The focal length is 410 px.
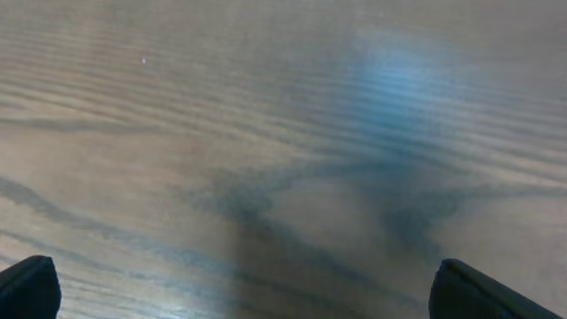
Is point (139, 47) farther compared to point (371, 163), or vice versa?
point (139, 47)

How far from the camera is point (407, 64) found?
26.9 cm

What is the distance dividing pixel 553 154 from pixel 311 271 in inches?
6.01

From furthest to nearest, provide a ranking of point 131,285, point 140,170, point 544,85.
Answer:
point 544,85 > point 140,170 > point 131,285

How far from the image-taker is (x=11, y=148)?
24.7cm

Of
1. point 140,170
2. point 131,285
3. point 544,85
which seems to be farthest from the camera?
point 544,85

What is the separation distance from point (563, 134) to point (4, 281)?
0.280 meters

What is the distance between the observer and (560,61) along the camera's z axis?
0.269 m

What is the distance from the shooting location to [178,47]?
275mm

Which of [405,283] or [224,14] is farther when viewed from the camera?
[224,14]

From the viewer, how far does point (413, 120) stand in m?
0.254

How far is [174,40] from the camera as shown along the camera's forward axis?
277mm

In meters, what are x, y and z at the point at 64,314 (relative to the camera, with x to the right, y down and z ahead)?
(-0.117, 0.083, 0.212)

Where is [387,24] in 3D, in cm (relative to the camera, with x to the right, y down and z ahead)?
(7.0, -9.2, 28.1)

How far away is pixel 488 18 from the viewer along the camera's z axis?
282mm

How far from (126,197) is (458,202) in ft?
0.614

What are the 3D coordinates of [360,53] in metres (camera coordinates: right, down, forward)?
(0.050, -0.070, 0.272)

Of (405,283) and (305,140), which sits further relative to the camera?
(305,140)

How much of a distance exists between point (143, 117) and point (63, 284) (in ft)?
0.352

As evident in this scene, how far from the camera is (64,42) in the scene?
0.278m

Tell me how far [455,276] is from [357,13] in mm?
232

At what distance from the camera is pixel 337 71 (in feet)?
0.877

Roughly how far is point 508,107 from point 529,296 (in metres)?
0.107
